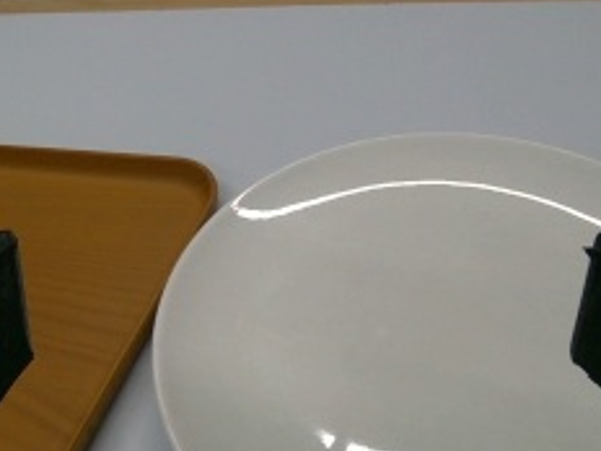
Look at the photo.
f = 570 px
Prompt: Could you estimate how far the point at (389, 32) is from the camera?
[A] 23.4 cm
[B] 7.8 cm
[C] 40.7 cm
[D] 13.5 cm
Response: C

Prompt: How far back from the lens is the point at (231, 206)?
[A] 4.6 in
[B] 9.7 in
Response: B

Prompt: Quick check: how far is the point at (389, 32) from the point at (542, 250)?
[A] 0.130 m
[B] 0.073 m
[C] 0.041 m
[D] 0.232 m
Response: D

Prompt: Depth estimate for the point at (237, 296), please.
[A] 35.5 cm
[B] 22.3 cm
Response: B

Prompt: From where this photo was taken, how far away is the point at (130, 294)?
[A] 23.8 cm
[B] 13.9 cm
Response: A

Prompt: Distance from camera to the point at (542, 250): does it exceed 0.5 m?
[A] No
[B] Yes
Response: A

